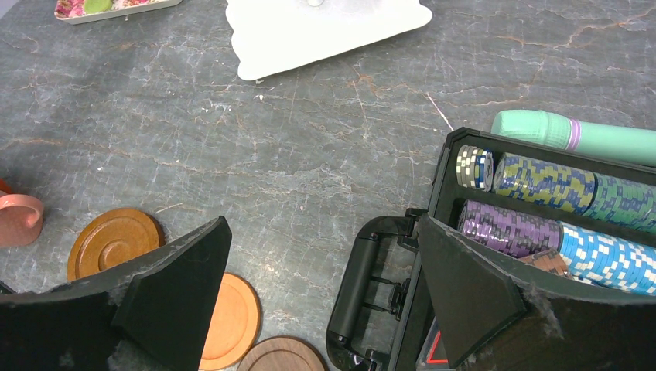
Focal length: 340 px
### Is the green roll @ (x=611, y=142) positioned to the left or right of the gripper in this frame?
Pretty sure it's right.

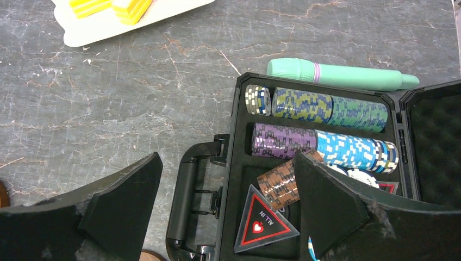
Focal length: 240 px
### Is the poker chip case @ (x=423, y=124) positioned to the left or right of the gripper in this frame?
Pretty sure it's right.

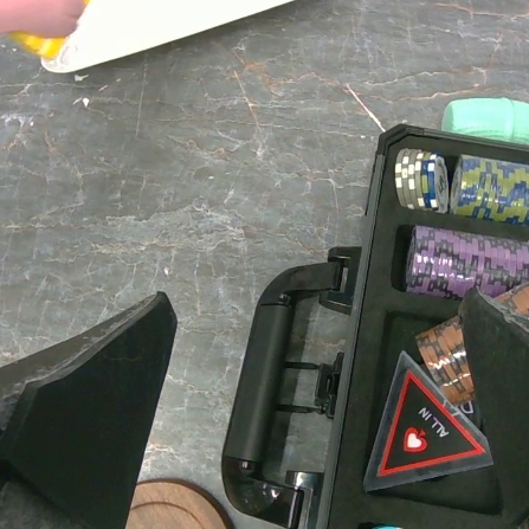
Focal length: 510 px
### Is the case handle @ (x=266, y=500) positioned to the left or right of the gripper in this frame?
Pretty sure it's left.

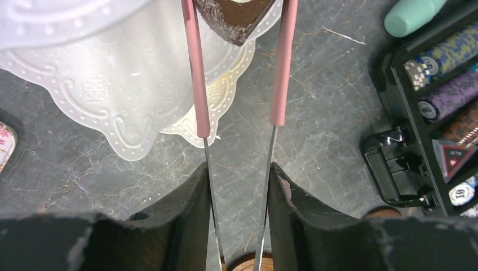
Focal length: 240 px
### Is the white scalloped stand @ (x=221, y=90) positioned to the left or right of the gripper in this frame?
Pretty sure it's left.

